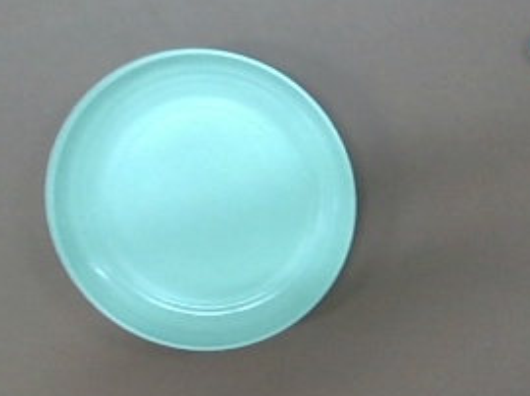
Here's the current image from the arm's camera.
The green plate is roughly 19.9 cm across.
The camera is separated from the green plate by 50.3 cm.
